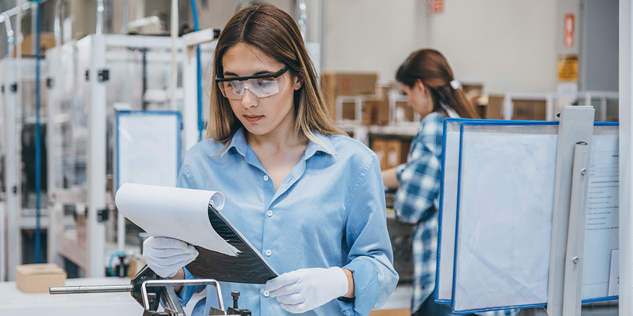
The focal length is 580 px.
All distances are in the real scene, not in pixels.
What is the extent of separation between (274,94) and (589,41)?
185 inches

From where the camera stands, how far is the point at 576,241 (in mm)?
1305

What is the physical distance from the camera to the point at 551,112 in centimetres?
410

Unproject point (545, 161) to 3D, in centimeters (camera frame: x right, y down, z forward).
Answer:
(52, 1, 132)

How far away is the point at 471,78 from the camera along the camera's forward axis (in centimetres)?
636

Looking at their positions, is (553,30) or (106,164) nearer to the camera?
(106,164)

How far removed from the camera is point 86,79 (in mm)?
2762

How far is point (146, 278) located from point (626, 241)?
1.08m

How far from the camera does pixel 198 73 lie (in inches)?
82.1

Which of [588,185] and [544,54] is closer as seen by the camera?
[588,185]

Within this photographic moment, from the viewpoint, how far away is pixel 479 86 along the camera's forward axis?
214 inches

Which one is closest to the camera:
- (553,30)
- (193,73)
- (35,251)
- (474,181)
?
(474,181)

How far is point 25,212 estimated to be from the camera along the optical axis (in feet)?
14.3

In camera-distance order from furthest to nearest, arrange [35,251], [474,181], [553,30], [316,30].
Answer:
[316,30], [553,30], [35,251], [474,181]

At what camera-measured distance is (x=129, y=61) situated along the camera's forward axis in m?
2.81

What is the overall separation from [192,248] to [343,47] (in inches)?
285

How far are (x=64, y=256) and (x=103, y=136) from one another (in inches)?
43.2

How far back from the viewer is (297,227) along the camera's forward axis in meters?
1.24

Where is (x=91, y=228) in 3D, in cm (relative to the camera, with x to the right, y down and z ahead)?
(-107, 33, 274)

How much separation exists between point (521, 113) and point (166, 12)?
2.42 metres

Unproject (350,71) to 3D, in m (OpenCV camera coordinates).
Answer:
(0.47, -1.21, 8.03)

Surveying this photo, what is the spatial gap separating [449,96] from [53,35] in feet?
10.2

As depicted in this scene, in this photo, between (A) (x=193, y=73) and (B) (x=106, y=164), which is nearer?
(A) (x=193, y=73)
